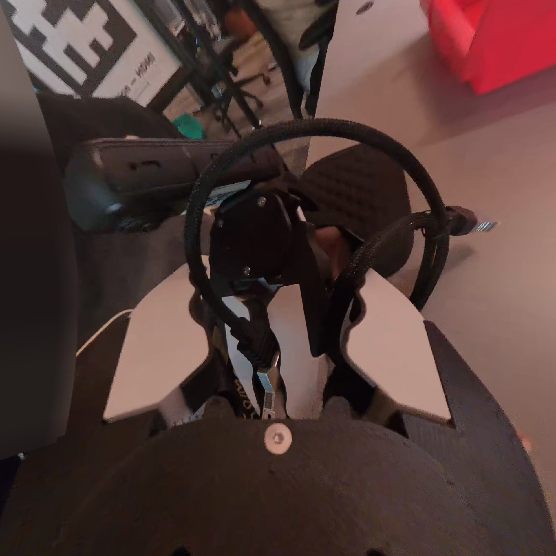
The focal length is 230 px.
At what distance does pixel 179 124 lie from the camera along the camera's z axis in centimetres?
221.8

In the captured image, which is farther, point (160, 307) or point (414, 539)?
point (160, 307)

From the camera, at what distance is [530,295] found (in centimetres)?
16.5

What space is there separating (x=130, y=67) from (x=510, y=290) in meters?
0.64

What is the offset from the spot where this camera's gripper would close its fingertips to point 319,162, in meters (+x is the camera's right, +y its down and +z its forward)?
(0.055, -0.143, 0.161)

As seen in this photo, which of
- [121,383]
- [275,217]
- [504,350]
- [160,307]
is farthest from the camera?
[504,350]

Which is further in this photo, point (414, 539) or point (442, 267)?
point (442, 267)

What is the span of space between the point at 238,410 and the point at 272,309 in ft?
0.44

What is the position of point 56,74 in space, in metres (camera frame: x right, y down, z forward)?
(-0.382, -0.350, 0.402)

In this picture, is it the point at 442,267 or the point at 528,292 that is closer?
the point at 442,267

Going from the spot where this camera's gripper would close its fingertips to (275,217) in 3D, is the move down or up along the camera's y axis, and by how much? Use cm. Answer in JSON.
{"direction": "up", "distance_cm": 2.6}

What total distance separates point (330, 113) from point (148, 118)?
26.5 cm

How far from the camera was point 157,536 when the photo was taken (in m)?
0.04

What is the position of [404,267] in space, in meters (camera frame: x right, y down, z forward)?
(0.117, -0.010, 0.215)

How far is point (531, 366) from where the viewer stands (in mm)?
151

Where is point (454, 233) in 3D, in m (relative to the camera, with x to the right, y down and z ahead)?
(0.121, -0.031, 0.160)

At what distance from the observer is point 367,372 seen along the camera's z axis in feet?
0.22

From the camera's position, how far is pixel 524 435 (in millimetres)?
140

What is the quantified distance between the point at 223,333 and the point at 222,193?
0.10m

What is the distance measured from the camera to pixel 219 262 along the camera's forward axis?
0.16 m

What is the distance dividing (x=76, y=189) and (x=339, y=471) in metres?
0.11

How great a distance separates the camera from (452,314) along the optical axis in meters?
0.18

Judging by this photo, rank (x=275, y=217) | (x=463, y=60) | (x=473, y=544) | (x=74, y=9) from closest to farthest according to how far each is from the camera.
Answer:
(x=473, y=544) → (x=275, y=217) → (x=463, y=60) → (x=74, y=9)

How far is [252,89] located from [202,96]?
1.695 ft

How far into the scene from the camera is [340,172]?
0.917ft

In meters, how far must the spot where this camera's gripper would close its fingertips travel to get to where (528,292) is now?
0.18

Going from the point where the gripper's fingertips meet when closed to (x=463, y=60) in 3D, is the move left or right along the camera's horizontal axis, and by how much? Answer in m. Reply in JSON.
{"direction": "right", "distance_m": 0.175}
